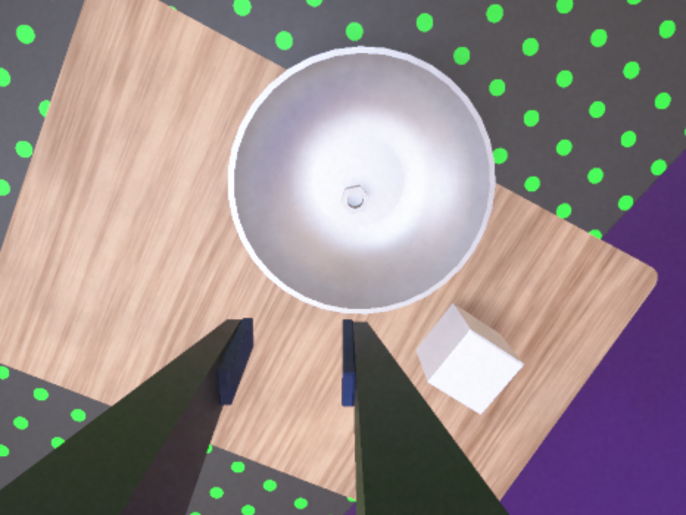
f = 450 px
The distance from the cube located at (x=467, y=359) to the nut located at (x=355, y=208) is 12 cm.
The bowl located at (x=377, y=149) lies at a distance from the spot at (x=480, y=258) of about 10 cm.
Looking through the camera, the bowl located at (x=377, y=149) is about 28 cm away.
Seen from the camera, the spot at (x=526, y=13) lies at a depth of 26 cm.
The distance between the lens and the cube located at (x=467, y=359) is 28 cm.
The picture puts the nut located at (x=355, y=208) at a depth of 28 cm.
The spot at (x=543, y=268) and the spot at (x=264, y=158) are 20 cm apart.
